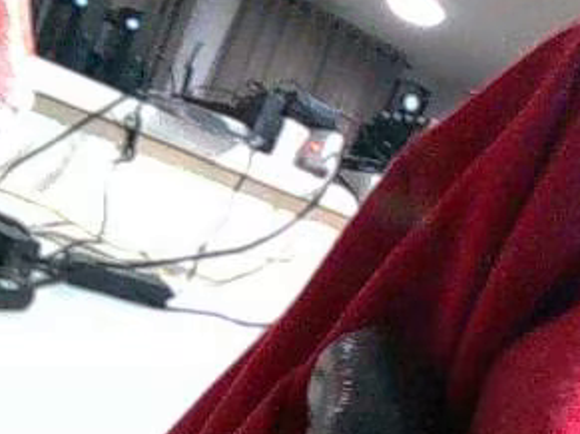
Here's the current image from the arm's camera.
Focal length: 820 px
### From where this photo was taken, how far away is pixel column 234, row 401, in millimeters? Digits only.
108

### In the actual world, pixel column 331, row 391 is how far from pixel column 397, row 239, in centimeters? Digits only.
3.2

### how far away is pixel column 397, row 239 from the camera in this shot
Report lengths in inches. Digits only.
4.1

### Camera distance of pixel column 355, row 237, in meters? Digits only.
0.112

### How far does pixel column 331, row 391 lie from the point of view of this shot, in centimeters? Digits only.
7.7

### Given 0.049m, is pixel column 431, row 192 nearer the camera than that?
no

